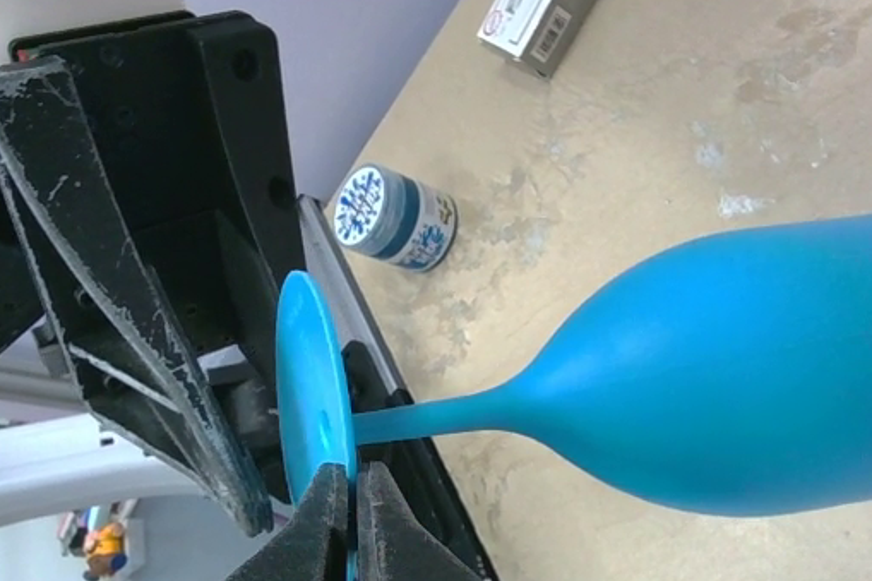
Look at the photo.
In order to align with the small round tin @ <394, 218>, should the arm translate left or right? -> right
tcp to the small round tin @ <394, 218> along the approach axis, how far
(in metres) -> ~0.346 m
